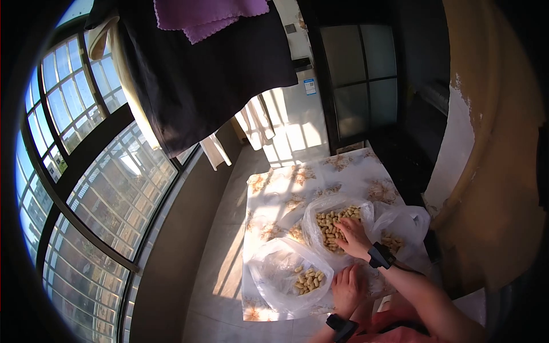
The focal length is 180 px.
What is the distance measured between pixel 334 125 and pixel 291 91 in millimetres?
455

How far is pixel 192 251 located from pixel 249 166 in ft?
3.468

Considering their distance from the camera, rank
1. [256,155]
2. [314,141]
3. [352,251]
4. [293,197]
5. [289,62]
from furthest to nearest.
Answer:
[256,155] → [314,141] → [293,197] → [289,62] → [352,251]

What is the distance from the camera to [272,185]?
0.771 metres

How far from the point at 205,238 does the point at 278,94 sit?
4.633 ft

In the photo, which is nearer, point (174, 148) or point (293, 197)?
point (174, 148)

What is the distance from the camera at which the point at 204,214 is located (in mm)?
1452

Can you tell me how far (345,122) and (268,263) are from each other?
1.184 m

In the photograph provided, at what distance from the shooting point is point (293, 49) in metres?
1.376

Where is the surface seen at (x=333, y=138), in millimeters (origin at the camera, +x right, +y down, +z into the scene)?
(398, -240, 1380)

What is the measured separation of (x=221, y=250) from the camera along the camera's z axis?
1.188 m

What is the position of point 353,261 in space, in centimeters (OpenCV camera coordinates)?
(20.8, 28.1, 44.1)

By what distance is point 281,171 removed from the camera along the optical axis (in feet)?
2.725

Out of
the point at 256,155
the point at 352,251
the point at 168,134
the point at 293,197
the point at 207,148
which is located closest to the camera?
the point at 168,134

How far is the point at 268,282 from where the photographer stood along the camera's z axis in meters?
0.432

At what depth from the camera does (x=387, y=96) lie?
120.9 centimetres

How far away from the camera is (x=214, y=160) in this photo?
43.65 inches

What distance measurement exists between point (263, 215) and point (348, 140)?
1.110 m

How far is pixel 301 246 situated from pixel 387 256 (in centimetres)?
23.5

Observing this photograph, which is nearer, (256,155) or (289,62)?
(289,62)

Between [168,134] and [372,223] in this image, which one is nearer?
[168,134]

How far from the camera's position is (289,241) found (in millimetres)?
468

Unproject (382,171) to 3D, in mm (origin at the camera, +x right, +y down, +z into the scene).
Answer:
(405, 16, 646)
